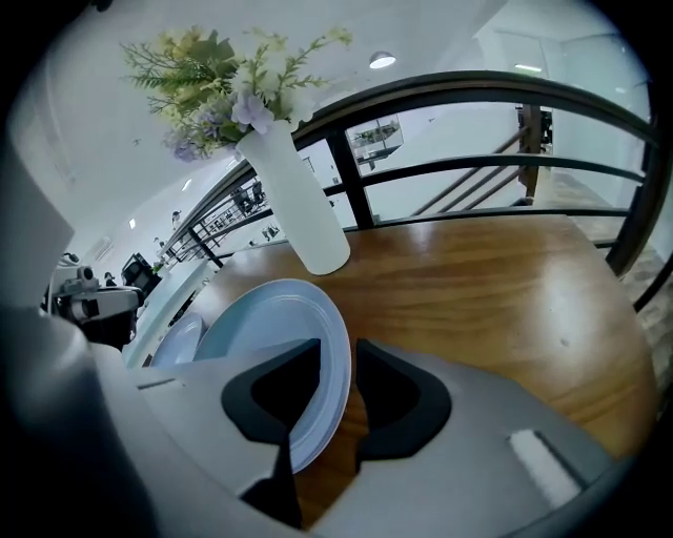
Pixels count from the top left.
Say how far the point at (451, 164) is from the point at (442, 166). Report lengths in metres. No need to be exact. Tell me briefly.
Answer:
About 0.03 meters.
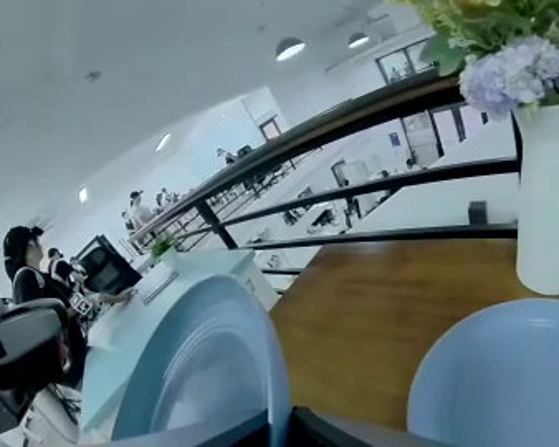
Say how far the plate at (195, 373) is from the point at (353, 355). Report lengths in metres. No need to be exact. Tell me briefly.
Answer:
About 0.25 meters.
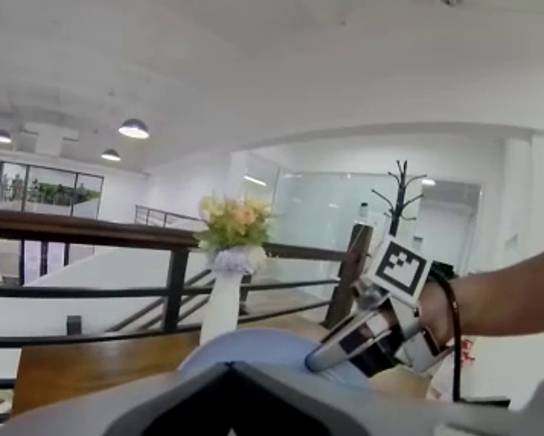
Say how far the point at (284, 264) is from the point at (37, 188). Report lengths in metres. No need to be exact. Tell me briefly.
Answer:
About 6.47 meters.
